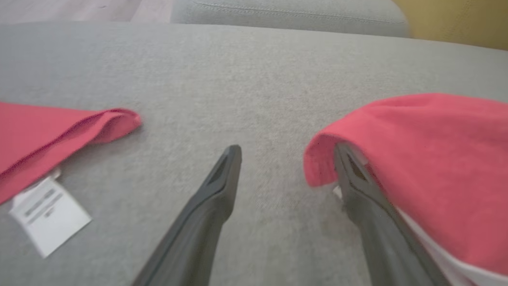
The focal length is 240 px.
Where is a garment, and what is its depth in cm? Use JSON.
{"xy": [481, 164], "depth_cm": 12.0}
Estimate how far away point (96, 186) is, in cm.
13.3
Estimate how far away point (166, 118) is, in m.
0.174
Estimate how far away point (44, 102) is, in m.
0.171
